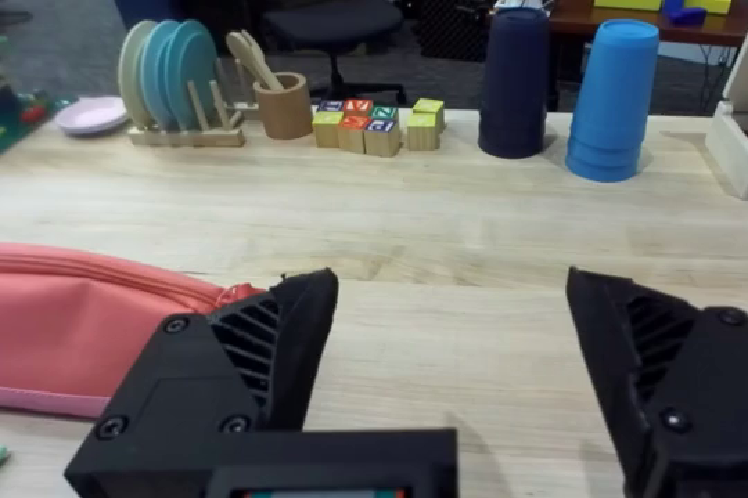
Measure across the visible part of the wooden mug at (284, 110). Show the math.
True span ≈ 7.9 cm
Edge pixels: (277, 72), (291, 139)
Span in pixels = √((291 − 277)² + (139 − 72)²) = 68 px
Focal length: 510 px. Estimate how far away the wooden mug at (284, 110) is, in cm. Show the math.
Depth = focal length × true span ÷ span in pixels = 510 × 7.9 ÷ 68 = 59.2 cm
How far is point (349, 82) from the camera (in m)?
2.775
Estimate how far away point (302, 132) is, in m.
0.587
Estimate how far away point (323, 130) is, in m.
0.554
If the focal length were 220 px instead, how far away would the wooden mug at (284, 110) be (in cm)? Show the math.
Depth = focal length × true span ÷ span in pixels = 220 × 7.9 ÷ 68 = 25.6 cm
